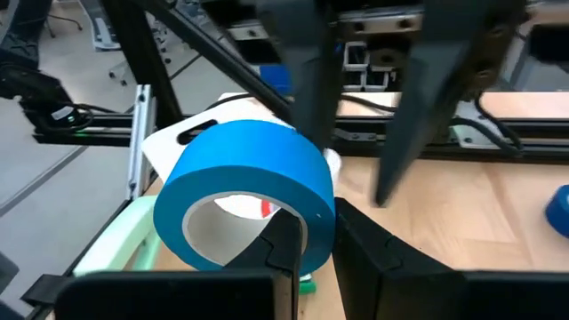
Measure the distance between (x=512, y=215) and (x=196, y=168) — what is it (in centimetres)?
33.0

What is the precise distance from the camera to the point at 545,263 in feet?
0.807

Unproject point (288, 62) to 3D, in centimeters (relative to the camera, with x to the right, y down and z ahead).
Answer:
(0.1, -4.4, 12.8)

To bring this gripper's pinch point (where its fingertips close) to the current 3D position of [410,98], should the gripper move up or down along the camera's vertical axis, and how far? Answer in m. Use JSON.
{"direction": "up", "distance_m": 0.042}

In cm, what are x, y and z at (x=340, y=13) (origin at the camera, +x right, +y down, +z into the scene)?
(2.6, -7.0, 13.5)

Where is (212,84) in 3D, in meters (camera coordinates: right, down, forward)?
(-0.669, -0.701, 2.607)

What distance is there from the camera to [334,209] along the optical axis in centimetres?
9.3

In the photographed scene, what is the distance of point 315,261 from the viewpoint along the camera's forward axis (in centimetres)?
9.8

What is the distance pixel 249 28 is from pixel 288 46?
4.0cm

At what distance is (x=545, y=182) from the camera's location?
1.033ft

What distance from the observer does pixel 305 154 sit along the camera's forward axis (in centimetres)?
9.5

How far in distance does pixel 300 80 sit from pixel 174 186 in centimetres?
7.0

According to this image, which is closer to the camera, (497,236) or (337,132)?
(497,236)

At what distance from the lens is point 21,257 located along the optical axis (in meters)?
1.424

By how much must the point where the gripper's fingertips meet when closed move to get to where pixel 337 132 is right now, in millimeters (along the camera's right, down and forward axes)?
(59, -59, 279)

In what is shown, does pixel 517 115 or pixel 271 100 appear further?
pixel 517 115

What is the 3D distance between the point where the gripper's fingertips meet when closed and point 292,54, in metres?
0.069

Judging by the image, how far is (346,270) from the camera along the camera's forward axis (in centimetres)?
8.2

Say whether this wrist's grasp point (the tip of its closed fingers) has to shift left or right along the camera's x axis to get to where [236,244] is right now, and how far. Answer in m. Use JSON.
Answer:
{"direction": "left", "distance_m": 0.031}

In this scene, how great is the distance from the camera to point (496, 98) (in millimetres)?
447

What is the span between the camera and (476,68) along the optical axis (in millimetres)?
116

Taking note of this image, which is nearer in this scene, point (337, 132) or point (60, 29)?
point (337, 132)

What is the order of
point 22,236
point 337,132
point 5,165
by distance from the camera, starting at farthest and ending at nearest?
point 5,165 > point 22,236 > point 337,132

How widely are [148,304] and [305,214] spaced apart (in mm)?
57

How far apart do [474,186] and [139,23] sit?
17.06 inches

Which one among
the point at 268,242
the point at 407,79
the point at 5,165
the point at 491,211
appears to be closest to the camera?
the point at 268,242

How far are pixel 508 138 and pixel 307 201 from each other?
1.222 feet
